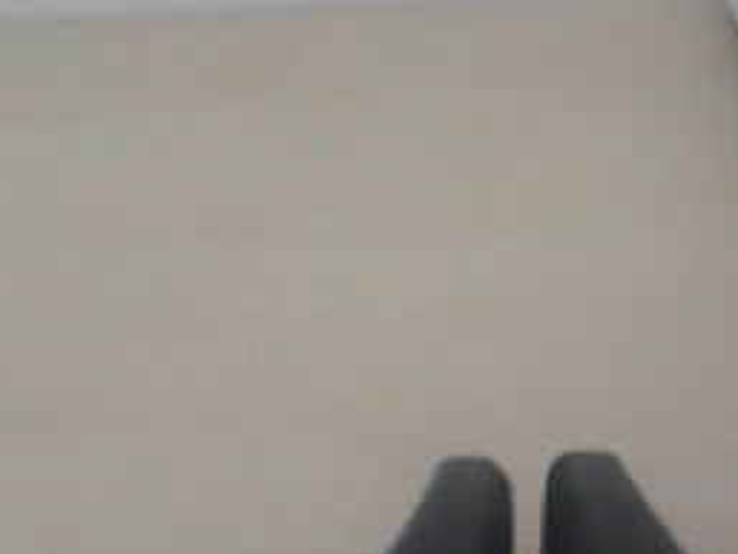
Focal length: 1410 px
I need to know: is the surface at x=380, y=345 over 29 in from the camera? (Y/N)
N
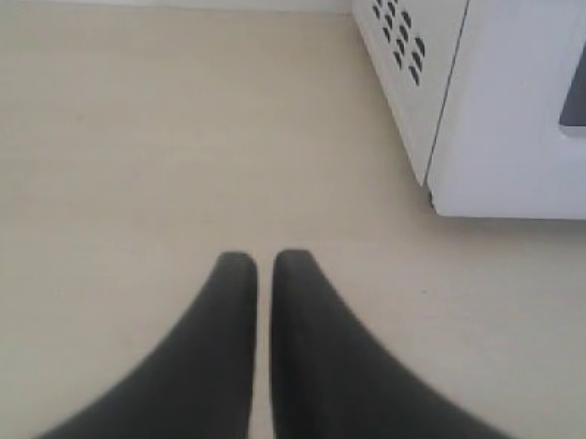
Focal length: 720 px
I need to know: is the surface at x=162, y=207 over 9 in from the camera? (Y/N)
Y
